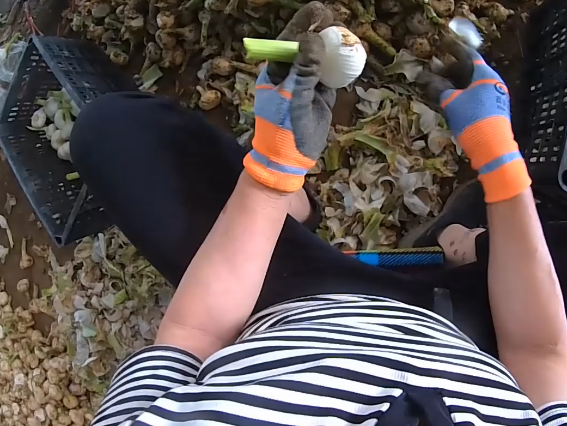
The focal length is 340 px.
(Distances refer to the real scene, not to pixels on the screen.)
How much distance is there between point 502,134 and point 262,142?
0.22 metres

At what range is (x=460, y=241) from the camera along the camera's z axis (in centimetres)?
48.4

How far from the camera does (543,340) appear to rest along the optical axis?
0.767 feet

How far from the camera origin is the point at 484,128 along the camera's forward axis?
254mm

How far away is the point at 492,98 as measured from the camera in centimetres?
25.1

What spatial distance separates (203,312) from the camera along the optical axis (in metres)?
0.31

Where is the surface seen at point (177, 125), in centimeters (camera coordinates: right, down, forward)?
(-10.9, -9.0, 32.3)

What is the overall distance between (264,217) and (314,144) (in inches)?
3.22

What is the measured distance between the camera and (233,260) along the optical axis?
31.3 centimetres

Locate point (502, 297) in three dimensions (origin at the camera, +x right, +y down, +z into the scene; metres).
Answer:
(0.222, 0.082, 0.280)

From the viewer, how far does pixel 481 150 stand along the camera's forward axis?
0.26 m

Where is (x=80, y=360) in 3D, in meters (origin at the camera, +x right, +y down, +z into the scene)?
(-0.576, 0.379, 0.737)

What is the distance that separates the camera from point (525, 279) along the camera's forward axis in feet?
0.84

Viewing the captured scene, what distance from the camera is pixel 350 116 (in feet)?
2.10

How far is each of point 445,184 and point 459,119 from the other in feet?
1.17

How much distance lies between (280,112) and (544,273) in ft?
0.93
